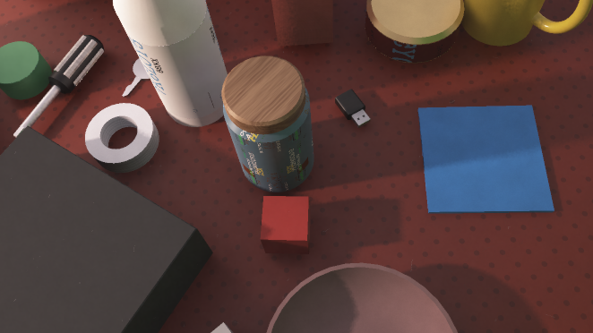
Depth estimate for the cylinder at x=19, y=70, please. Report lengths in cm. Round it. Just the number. 49
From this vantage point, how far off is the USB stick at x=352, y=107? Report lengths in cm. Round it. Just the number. 47
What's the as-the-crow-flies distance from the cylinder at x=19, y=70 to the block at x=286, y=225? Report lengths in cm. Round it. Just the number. 28
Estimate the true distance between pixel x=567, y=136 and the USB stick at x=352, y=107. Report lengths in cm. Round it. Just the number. 18
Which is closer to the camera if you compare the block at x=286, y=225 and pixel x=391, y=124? block at x=286, y=225
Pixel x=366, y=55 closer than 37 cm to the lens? No
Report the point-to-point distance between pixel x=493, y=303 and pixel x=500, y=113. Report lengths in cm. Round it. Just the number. 16
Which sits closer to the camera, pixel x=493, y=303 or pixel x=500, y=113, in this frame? pixel x=493, y=303
